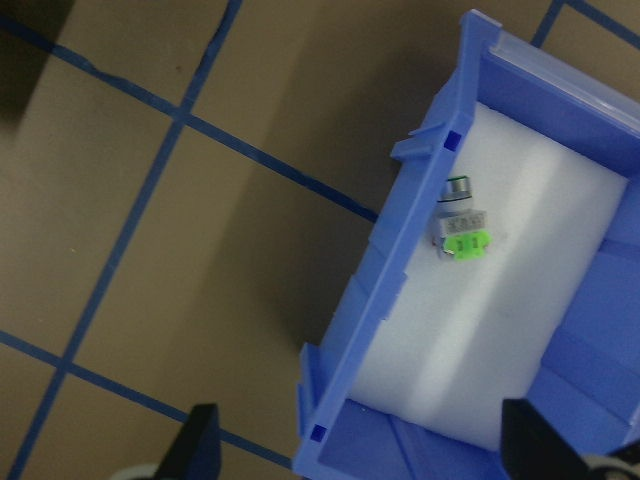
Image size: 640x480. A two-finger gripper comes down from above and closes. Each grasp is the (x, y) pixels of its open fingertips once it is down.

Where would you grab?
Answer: [[425, 242], [501, 229]]

